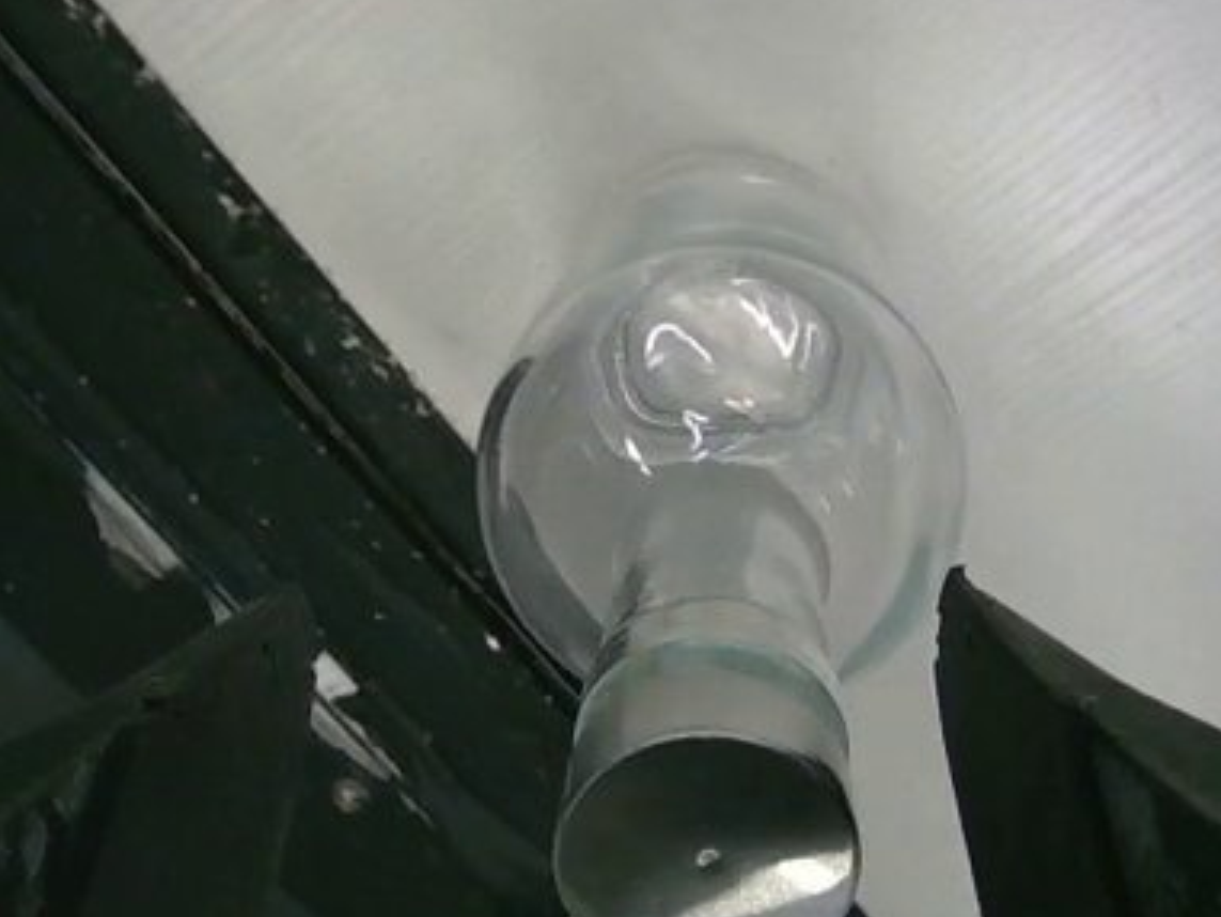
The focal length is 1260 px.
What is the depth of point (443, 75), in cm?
33.6
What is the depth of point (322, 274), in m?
0.36
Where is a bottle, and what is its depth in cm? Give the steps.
Position in the image: (722, 437)
Endpoints: (482, 503), (913, 626)
Span in pixels = √((913 − 482)² + (626 − 503)²) = 448 px
Actual span ≈ 8.2 cm
Distance from the camera = focal length × actual span / span in pixels = 1260 × 8.2 / 448 = 23.1 cm
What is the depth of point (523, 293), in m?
0.36
